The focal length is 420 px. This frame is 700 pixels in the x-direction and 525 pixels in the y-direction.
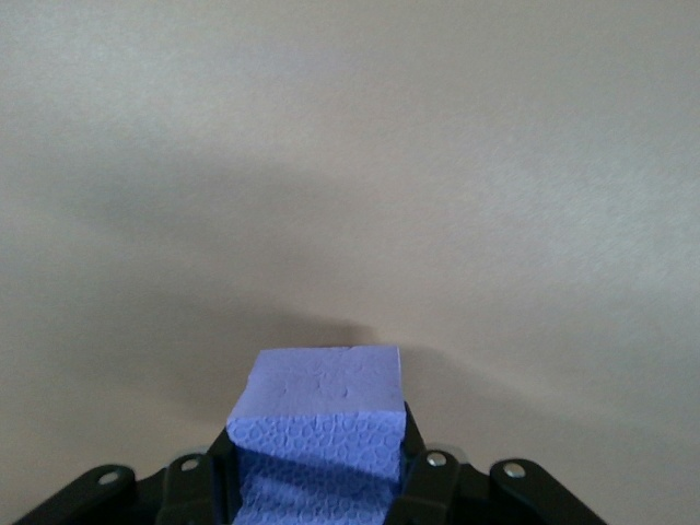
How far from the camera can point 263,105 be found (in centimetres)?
20.1

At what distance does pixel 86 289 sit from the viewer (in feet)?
0.728

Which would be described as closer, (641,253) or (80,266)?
(641,253)

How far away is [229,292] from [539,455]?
179 millimetres

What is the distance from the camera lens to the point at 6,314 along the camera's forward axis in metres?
0.228

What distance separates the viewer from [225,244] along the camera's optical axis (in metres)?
0.212

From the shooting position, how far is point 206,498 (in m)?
0.094

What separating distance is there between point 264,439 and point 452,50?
17.7 cm

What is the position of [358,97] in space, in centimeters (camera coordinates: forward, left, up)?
(19.6, -0.3, 7.7)

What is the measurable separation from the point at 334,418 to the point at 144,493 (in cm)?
5.4

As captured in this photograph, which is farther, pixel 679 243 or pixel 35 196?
pixel 35 196

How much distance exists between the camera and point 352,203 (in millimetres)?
204

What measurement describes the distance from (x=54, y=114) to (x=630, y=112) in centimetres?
27.5

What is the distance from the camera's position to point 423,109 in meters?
0.195

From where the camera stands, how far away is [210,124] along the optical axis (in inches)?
8.03

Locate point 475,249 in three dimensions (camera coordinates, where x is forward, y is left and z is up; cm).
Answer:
(20.2, -5.9, 0.7)
